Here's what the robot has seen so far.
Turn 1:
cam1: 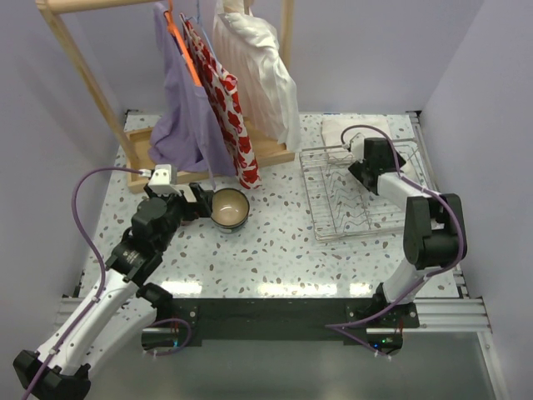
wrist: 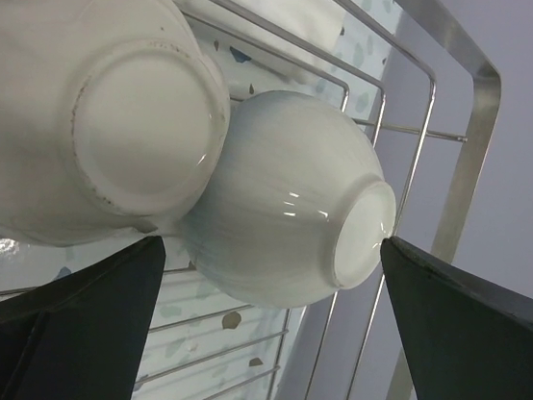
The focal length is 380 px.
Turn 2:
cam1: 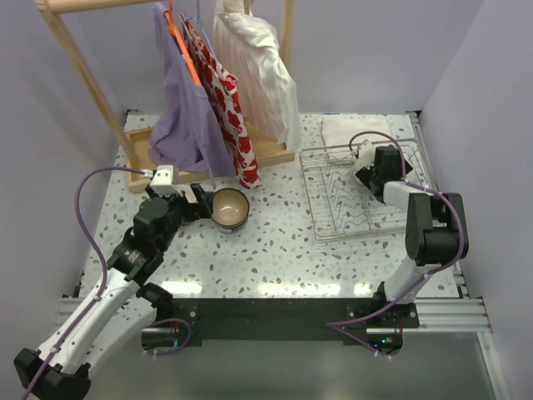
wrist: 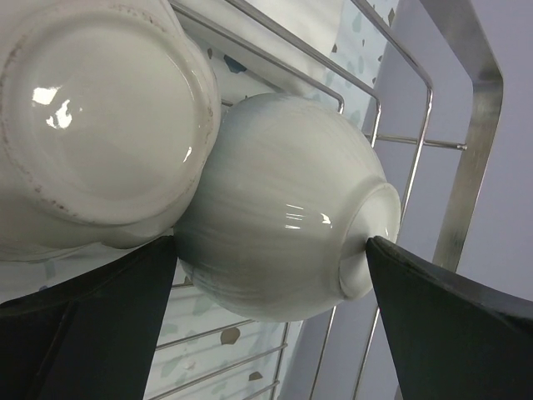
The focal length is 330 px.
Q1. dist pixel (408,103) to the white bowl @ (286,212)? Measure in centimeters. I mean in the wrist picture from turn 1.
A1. 25.6

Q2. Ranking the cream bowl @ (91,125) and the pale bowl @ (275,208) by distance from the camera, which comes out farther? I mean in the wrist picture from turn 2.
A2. pale bowl

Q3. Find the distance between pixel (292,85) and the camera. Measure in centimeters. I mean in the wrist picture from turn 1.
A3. 24.5

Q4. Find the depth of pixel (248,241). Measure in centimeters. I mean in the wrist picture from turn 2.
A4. 11.8

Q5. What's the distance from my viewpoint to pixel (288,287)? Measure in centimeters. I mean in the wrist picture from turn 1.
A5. 16.1

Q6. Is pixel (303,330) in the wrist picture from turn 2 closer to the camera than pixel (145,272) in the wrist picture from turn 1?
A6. no

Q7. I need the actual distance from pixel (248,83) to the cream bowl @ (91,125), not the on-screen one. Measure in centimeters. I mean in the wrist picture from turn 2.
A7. 13.0

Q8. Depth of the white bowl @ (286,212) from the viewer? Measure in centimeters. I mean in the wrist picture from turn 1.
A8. 15.3

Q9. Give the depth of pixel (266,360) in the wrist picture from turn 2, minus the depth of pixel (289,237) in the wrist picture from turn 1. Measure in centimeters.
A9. 11.6

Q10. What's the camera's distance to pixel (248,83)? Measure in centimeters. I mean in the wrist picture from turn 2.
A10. 19.0

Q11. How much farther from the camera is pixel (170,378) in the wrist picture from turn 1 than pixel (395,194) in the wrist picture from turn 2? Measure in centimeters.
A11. 9.4

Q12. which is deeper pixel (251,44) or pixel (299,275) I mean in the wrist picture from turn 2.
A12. pixel (251,44)

